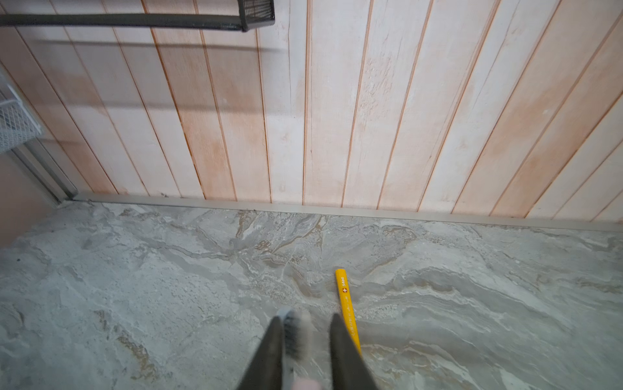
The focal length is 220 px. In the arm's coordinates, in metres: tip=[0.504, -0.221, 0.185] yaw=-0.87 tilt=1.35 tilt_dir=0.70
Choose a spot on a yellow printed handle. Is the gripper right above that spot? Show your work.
Yellow printed handle: at (347, 304)
Where the gripper would land: below the image
Gap right in the image ≈ 0.053 m
Gap up in the image ≈ 0.085 m
Image right, in the arm's axes = (cos(yaw), sin(yaw)) = (cos(-0.87), sin(-0.87)) = (0.645, -0.764)
Image up, in the arm's axes = (-sin(yaw), cos(yaw)) = (0.764, 0.645)
Move = gap right · image right + gap up · image up = 0.053 · (0.645, -0.764) + 0.085 · (0.764, 0.645) = (0.099, 0.014) m
Target = tip + move = (0.504, -0.221) + (0.099, 0.014) = (0.603, -0.207) m
Distance to move = √(0.099² + 0.014²) = 0.100 m
Lined up (within 0.02 m)? 0.100 ≥ 0.02, so no
